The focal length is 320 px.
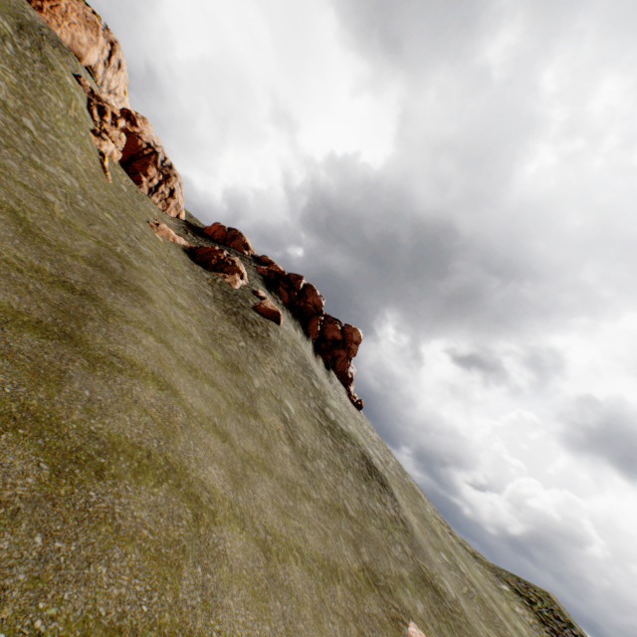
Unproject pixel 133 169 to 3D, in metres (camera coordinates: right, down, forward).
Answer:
(-20.13, -16.22, 34.72)

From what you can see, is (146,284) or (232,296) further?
(232,296)

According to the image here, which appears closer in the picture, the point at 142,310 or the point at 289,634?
the point at 289,634

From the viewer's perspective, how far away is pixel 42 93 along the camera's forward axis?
20.6 meters

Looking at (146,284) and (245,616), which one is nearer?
(245,616)

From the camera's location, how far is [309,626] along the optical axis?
8391 mm

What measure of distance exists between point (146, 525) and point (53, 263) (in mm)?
9380

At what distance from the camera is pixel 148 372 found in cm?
941

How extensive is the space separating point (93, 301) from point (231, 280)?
804 inches

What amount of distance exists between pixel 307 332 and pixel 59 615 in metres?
35.7

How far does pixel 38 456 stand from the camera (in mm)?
5219

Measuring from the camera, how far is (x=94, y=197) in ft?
64.6

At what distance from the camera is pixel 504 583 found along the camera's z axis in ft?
125

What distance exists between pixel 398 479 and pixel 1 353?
35305 millimetres

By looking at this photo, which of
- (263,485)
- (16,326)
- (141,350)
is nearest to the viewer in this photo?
(16,326)

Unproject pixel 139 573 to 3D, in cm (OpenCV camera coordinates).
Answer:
(-290, 415, 517)

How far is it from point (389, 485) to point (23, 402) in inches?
930

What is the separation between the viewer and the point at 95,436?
6289 millimetres

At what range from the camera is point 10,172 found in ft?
42.6

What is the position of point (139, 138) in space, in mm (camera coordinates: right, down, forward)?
(-20159, -20271, 35938)

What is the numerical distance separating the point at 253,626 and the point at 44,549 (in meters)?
4.56

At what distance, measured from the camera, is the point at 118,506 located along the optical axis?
18.5 feet

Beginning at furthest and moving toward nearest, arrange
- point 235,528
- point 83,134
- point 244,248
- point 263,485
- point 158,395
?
point 244,248
point 83,134
point 263,485
point 158,395
point 235,528
